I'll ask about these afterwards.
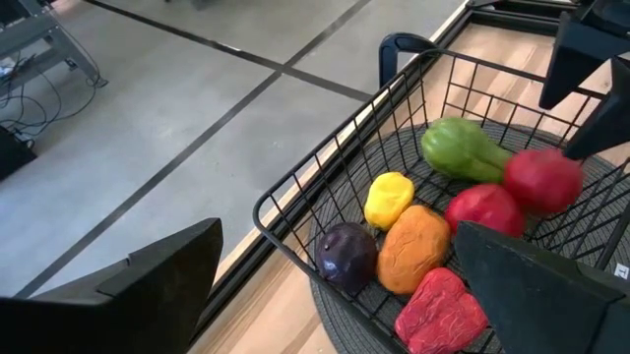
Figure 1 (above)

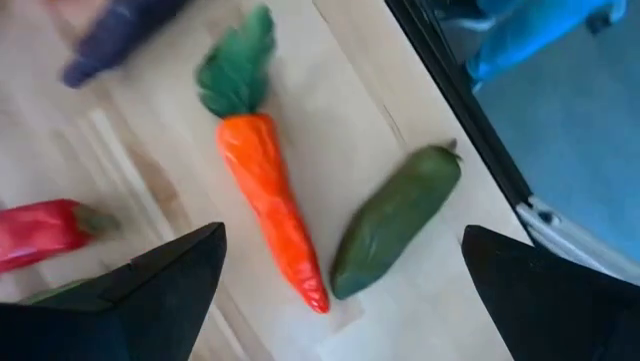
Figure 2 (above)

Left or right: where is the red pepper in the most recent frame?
Left
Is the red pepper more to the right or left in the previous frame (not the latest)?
Right
